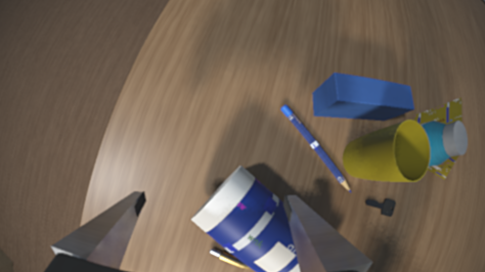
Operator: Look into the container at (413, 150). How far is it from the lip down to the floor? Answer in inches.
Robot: 3 inches
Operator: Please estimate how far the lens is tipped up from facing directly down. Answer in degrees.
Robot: 10 deg
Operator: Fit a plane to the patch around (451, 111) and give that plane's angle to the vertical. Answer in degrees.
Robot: 0 deg
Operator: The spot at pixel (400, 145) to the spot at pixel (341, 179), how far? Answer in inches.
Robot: 3 inches
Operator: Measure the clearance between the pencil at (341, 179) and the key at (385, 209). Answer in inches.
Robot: 1 inch
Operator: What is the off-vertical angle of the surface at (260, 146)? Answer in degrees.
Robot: 90 deg
